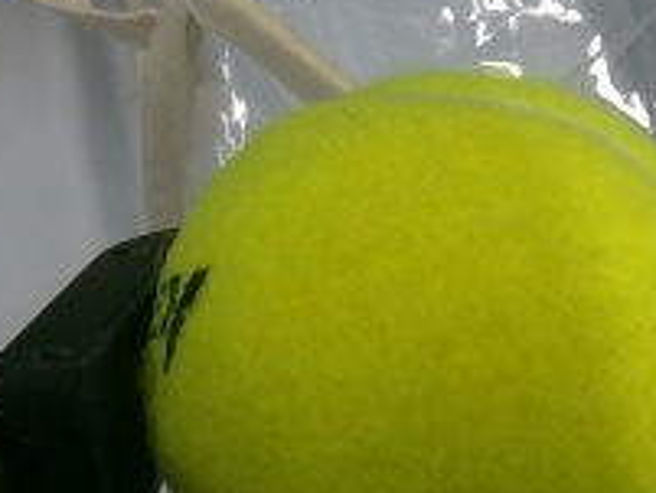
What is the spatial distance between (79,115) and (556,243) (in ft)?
1.07

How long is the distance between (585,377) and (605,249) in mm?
13

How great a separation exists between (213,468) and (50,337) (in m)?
0.02

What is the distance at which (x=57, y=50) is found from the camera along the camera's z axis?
0.36 meters

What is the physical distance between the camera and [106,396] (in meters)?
0.07

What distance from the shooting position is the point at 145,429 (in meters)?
0.08

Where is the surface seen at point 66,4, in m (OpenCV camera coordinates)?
(-0.061, -0.057, 0.176)

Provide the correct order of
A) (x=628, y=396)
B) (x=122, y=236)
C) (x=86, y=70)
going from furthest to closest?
1. (x=86, y=70)
2. (x=122, y=236)
3. (x=628, y=396)

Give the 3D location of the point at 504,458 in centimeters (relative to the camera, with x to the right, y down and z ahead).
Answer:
(1.6, 1.9, 6.1)

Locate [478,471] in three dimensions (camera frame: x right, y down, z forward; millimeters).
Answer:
(13, 20, 61)

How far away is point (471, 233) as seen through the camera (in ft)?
0.22

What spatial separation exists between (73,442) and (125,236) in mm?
268

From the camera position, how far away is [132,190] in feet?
1.11

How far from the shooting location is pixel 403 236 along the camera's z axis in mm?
69

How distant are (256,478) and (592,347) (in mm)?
34

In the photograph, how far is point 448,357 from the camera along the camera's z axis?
0.209ft

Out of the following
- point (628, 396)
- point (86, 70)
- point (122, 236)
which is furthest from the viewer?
point (86, 70)

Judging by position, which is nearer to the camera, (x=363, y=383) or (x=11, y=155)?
(x=363, y=383)

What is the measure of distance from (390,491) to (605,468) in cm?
1.9

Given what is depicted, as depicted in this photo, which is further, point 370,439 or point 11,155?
point 11,155

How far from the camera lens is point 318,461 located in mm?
65

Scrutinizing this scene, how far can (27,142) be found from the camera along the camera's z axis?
35.3 centimetres

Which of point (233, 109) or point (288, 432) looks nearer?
point (288, 432)
